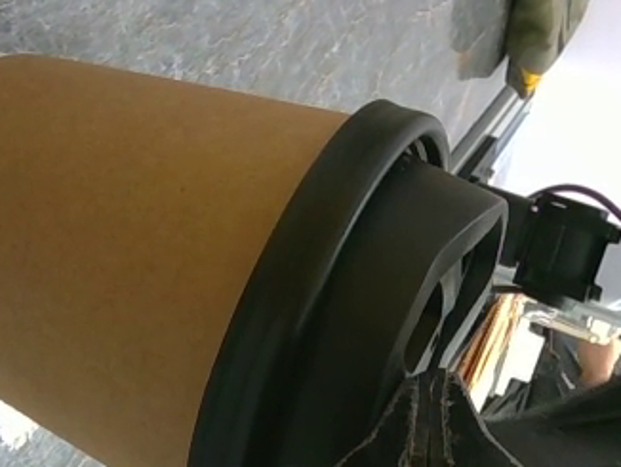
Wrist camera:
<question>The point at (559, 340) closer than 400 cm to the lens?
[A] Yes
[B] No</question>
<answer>A</answer>
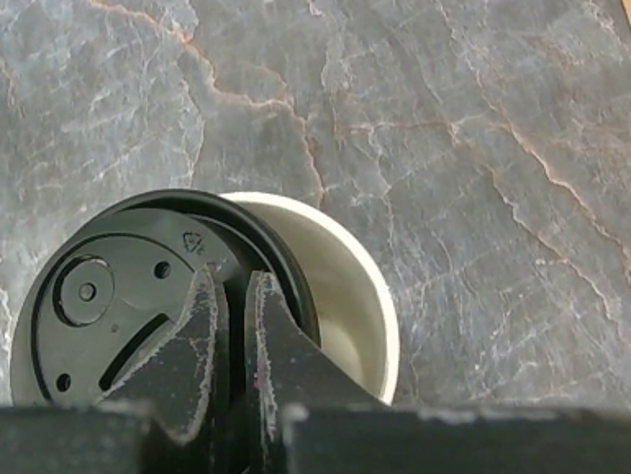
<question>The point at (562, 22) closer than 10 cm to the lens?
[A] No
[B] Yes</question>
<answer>A</answer>
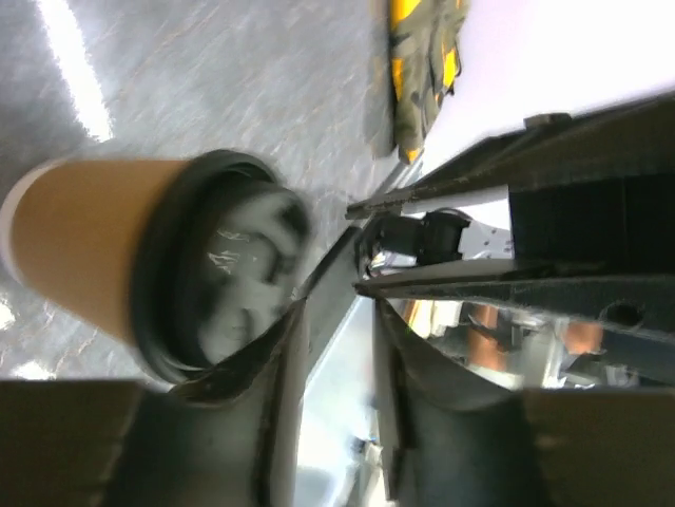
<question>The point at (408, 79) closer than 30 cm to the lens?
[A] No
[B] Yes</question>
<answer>A</answer>
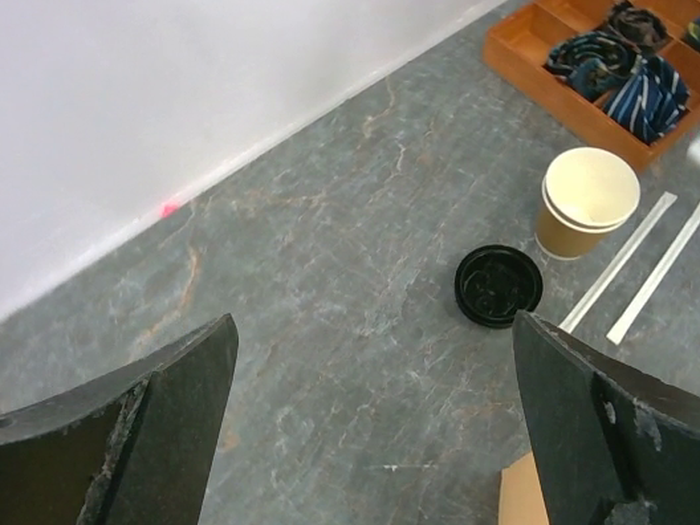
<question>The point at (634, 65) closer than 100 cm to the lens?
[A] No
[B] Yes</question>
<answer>B</answer>
